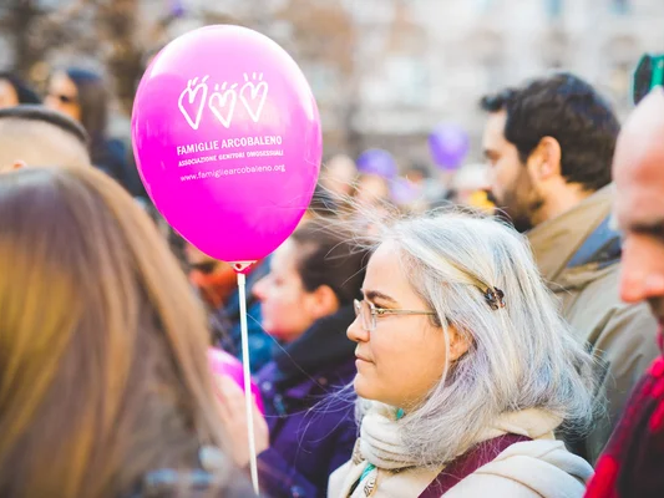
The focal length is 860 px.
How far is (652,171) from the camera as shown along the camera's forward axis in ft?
4.01

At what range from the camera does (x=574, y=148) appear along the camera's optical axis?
3.16 metres

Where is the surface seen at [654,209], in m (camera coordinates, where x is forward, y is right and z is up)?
(1.22, 0.46, 0.06)

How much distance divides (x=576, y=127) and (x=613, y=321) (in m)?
0.97

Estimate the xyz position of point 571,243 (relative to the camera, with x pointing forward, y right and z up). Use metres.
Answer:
(2.89, 0.81, 0.02)

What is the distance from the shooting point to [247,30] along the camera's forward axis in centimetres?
255

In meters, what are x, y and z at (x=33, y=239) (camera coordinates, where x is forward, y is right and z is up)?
(1.30, -0.45, 0.01)

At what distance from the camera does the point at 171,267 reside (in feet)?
4.63

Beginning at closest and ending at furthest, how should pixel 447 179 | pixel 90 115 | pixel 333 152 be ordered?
1. pixel 90 115
2. pixel 447 179
3. pixel 333 152

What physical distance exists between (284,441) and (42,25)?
44.3 feet

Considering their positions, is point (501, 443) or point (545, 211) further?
point (545, 211)

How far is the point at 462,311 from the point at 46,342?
1155 mm

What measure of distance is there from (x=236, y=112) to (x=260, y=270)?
8.55 feet

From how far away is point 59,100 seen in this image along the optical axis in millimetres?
4965

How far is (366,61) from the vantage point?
28.3 meters

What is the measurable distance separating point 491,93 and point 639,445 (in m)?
2.45

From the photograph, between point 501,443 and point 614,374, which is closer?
point 501,443

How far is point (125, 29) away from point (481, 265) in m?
13.9

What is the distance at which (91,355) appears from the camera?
4.14ft

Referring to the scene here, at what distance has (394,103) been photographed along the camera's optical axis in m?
33.3

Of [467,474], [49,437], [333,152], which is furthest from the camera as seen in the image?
[333,152]

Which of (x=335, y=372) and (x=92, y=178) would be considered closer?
(x=92, y=178)

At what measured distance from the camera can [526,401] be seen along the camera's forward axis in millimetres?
2067
